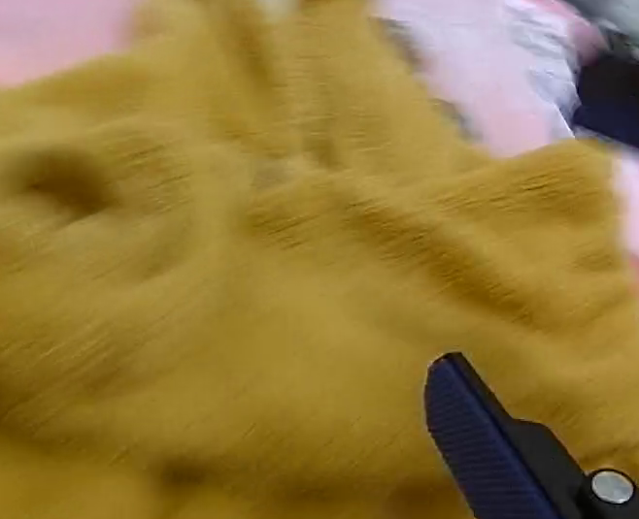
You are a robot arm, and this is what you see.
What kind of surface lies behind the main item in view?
Pink and white patterned fabric
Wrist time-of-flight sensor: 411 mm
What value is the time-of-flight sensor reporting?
411 mm
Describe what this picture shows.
A blurry close-up of a fuzzy mustard-yellow piece of fabric or clothing spread over pink and white patterned cloth, with a dark blue and black gripper finger at the lower right.
Depth estimate for the fluffy mustard-yellow zip jacket at (195, 292), please. I need it in mm. Roughly is fine. Leave out the unit.
223
